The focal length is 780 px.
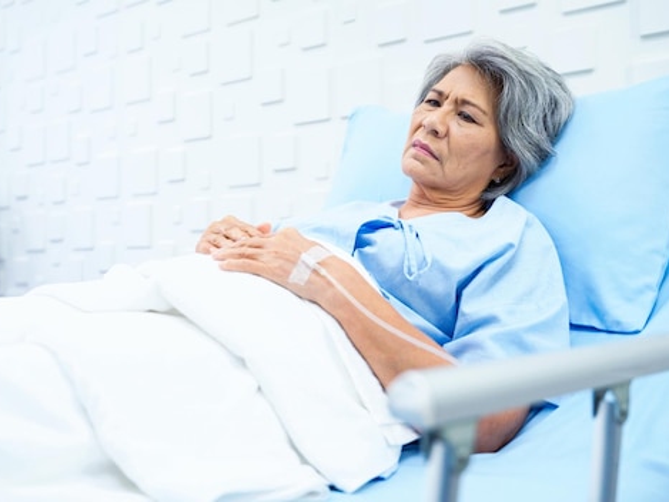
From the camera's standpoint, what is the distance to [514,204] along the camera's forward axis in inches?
58.6

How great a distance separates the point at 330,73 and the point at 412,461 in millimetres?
1579

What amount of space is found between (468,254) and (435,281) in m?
0.08

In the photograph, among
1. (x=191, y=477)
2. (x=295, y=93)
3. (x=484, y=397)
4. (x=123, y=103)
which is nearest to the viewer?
(x=484, y=397)

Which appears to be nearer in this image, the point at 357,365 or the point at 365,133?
the point at 357,365

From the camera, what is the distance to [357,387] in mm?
1084

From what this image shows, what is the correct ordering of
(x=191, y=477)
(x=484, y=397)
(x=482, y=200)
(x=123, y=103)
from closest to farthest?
(x=484, y=397) < (x=191, y=477) < (x=482, y=200) < (x=123, y=103)

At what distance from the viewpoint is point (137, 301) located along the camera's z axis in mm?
1155

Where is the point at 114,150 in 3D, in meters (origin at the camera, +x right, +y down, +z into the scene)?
(-0.89, -0.41, 3.11)

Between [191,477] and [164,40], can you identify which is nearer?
[191,477]

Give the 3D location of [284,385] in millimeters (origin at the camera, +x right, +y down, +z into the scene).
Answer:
(-65, 175, 1005)

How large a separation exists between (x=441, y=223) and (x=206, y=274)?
1.67 feet

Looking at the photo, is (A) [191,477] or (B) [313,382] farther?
(B) [313,382]

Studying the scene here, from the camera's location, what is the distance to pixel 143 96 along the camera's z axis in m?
2.99

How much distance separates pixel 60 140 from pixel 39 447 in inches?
108

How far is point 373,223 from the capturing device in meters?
1.52

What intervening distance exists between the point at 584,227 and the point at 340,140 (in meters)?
1.12

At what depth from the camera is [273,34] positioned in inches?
102

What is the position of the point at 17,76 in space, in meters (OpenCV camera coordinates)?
(-1.47, -0.81, 3.54)

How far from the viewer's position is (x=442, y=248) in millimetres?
1377

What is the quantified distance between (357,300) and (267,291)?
14cm

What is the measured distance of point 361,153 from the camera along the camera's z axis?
73.6 inches

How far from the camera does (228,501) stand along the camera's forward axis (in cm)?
86
